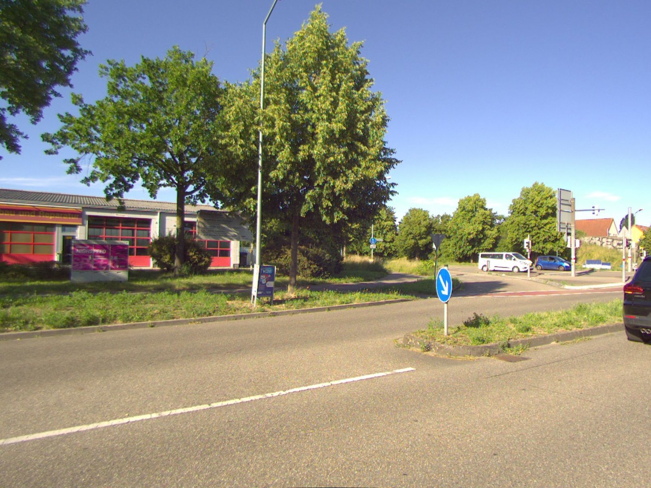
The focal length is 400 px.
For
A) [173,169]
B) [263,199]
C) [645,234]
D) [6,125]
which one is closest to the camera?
[6,125]

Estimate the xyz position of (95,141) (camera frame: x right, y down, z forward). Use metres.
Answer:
(-9.83, -4.20, 17.36)

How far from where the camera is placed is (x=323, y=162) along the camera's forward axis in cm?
1172

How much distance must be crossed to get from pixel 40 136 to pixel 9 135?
7998 mm

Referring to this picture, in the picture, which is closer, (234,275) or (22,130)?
(22,130)

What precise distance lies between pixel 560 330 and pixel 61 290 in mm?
13623

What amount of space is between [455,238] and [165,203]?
5243 centimetres

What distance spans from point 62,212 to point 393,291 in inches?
904

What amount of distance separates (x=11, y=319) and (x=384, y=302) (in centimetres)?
992

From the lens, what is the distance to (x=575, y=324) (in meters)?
7.98

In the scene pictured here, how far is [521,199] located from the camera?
61.4 m

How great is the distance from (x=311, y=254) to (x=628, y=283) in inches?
640

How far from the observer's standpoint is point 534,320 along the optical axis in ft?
26.8

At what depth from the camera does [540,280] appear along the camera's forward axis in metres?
24.9

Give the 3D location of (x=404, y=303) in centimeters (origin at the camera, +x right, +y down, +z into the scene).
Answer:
(263, 191, 1324)

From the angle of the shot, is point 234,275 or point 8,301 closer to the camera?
point 8,301

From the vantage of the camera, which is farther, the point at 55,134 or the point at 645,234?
the point at 645,234

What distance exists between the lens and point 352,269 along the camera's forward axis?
27.3m

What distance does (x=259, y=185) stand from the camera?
41.6 ft

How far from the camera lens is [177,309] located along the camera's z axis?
32.5 feet

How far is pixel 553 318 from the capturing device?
841 centimetres

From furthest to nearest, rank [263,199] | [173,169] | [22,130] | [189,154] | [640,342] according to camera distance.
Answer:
1. [173,169]
2. [189,154]
3. [263,199]
4. [22,130]
5. [640,342]

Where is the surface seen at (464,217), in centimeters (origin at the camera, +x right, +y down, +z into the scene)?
(2402, -439, 6868)
